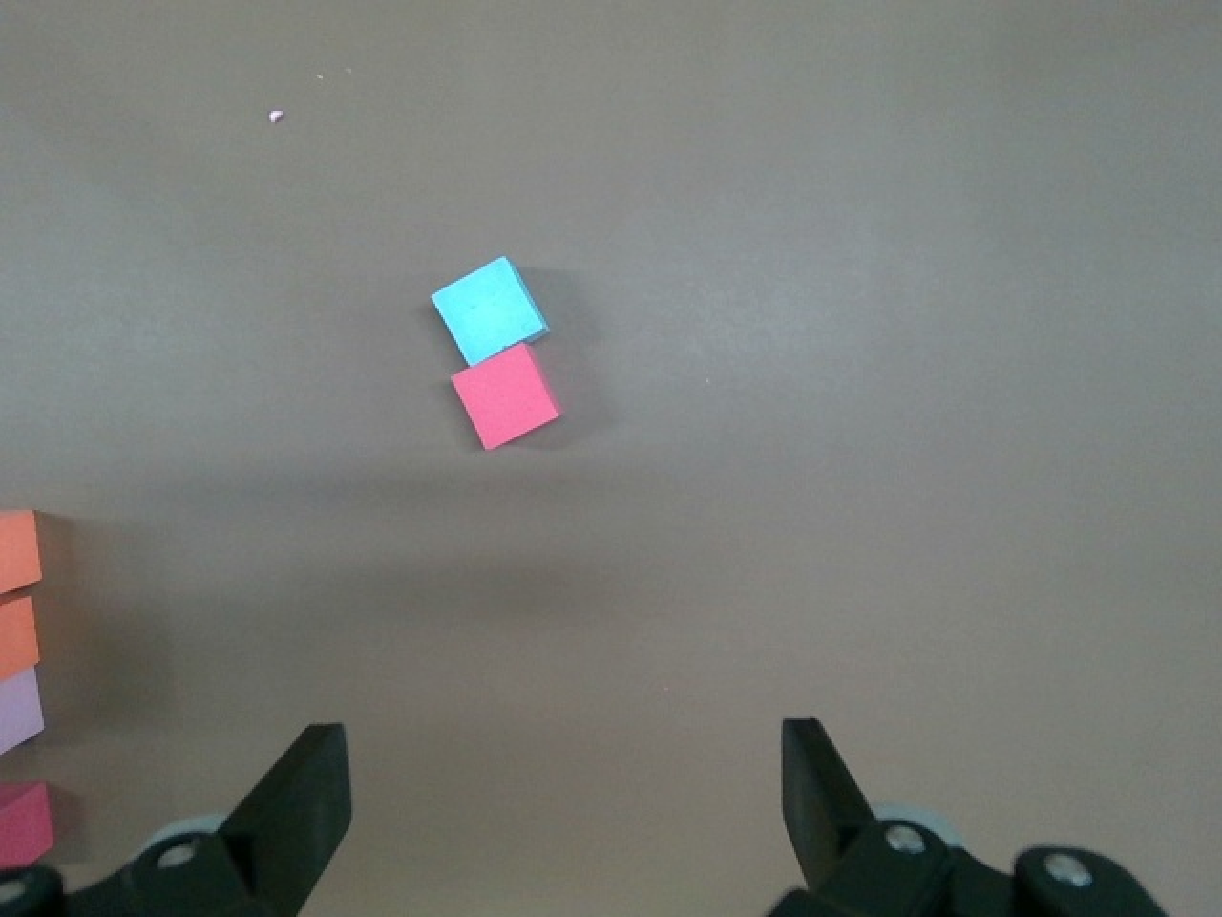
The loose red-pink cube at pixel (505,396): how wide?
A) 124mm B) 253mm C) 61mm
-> C
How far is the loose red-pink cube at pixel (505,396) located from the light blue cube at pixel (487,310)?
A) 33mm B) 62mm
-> B
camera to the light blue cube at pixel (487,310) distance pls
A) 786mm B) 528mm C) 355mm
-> B
